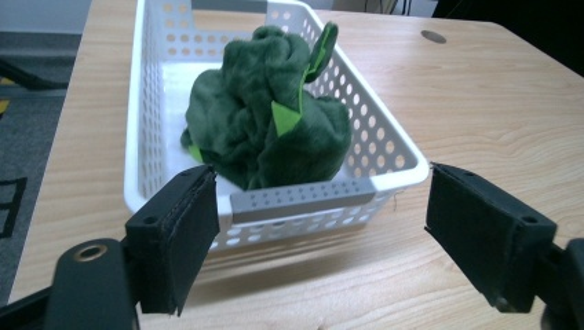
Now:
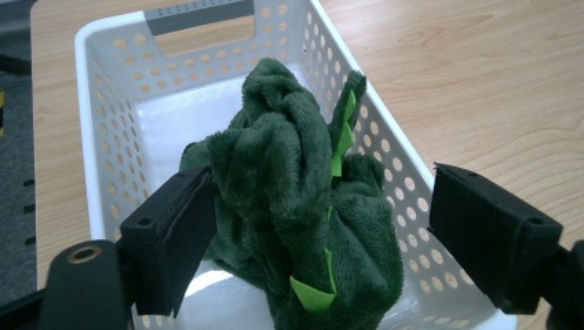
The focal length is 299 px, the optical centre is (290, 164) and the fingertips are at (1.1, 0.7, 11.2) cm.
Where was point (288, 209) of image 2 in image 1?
[278, 63]
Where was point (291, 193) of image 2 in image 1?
[281, 58]
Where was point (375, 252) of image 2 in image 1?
[332, 120]
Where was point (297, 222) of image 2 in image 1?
[283, 68]
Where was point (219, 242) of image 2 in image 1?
[216, 129]
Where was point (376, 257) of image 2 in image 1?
[333, 122]
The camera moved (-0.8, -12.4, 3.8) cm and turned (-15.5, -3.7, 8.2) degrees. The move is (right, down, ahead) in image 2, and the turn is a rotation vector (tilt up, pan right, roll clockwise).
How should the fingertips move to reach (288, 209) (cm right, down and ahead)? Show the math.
In image 1: (278, 63)
Lens distortion: small
Without the rotation = (278, 63) rotated by (15.5, 3.7, -8.2) degrees = (274, -36)
Disparity in y = -36 - 209 = -245 px
Pixels from centre = -36 - 164 = -200 px
Depth = (focal length × move down - pixels from centre × move ahead) / disparity = (299 × (-12.4) - (-200) × 3.8) / (-245) = (-3707.6 - (-760)) / (-245) = -2947.6 / (-245) = 12.0 cm
Right of the camera = (x - centre x) × depth / focal length = (288 - 290) × 12.0 / 299 = -0.1 cm
Down from the camera = (y - centre y) × depth / focal length = (209 - 164) × 12.0 / 299 = 1.8 cm
From the fingertips = (right, down, depth) - fingertips = (-0.1, 1.8, 12.0) - (1.1, 0.7, 11.2) = (-1.2, 1.1, 0.8) cm
Between the fingers? maybe
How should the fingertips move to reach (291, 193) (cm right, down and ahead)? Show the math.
In image 1: (281, 58)
Lens distortion: small
Without the rotation = (281, 58) rotated by (15.5, 3.7, -8.2) degrees = (277, -44)
Disparity in y = -44 - 193 = -237 px
Pixels from centre = -44 - 164 = -208 px
Depth = (focal length × move down - pixels from centre × move ahead) / disparity = (299 × (-12.4) - (-208) × 3.8) / (-237) = (-3707.6 - (-790.4)) / (-237) = -2917.2 / (-237) = 12.3 cm
Right of the camera = (x - centre x) × depth / focal length = (291 - 290) × 12.3 / 299 = 0.0 cm
Down from the camera = (y - centre y) × depth / focal length = (193 - 164) × 12.3 / 299 = 1.2 cm
From the fingertips = (right, down, depth) - fingertips = (0.0, 1.2, 12.3) - (1.1, 0.7, 11.2) = (-1.1, 0.5, 1.1) cm
Between the fingers? maybe
